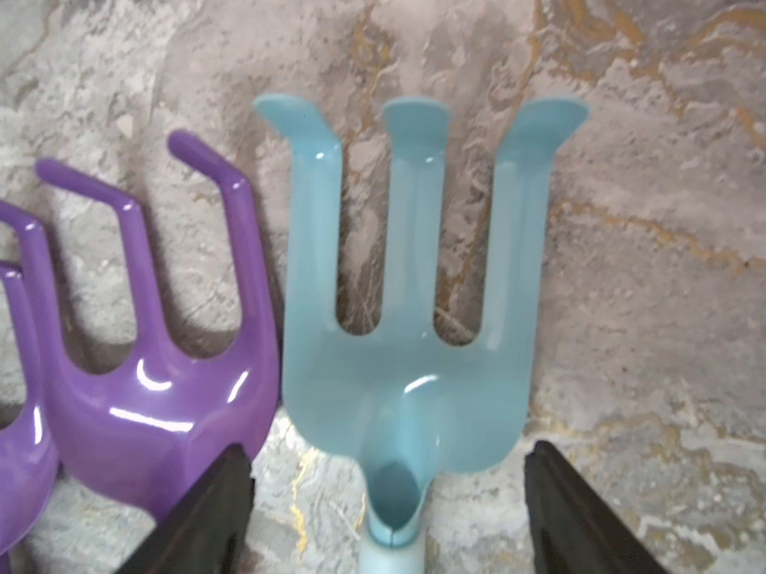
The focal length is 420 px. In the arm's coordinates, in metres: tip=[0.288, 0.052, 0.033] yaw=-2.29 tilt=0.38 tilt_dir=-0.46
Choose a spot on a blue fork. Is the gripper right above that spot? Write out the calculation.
Blue fork: pixel (402, 327)
Going straight down, the gripper lands at: (401, 425)
Error right in the picture ≈ 0.000 m
Error up in the picture ≈ 0.025 m
Picture right, in the arm's axes = (cos(yaw), sin(yaw)) = (cos(-2.29), sin(-2.29)) = (-0.659, -0.752)
Picture up, in the arm's axes = (-sin(yaw), cos(yaw)) = (0.752, -0.659)
Move = error right · picture right + error up · picture up = 0.000 · (-0.659, -0.752) + 0.025 · (0.752, -0.659) = (0.019, -0.016) m
Goal = tip + move = (0.288, 0.052) + (0.019, -0.016) = (0.307, 0.036) m
Length of the move = √(0.019² + (-0.016)²) = 0.025 m
Lined up (within 0.02 m)? 0.025 ≥ 0.02, so no
